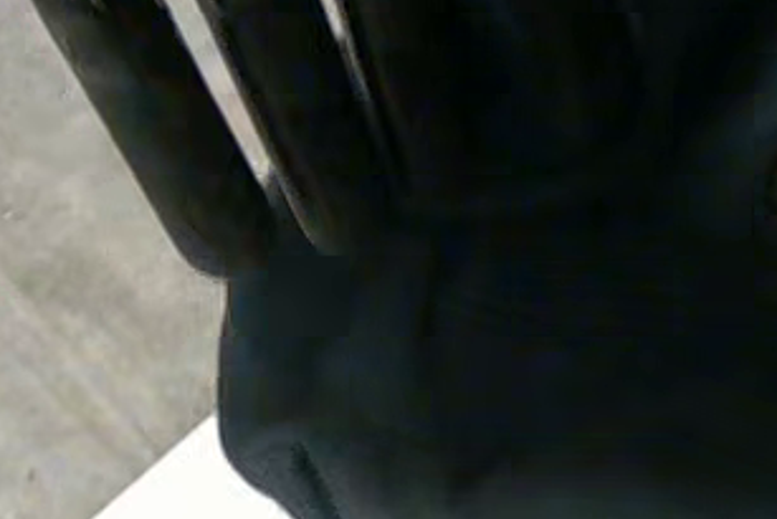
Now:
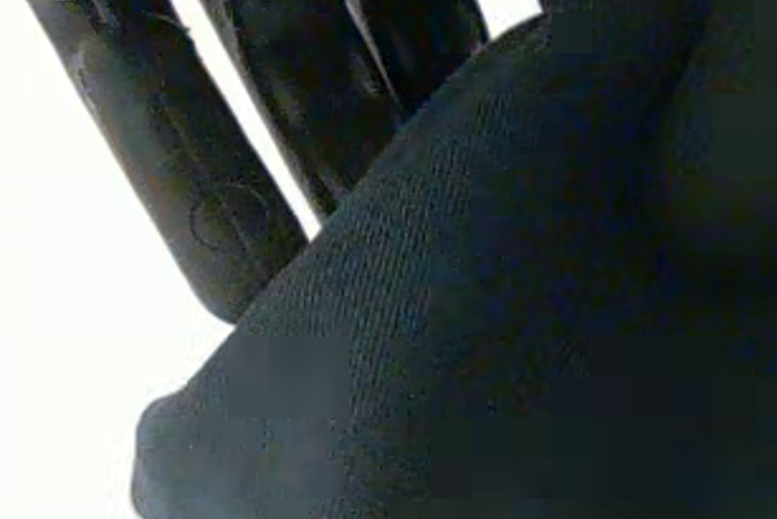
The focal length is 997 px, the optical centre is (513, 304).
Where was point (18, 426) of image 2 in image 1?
out of view
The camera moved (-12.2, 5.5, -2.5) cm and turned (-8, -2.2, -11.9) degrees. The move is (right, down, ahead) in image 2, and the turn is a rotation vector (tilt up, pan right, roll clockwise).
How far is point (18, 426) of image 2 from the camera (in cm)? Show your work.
In image 1: out of view, so can't triangulate
Depth by eye ≈ 46.6 cm
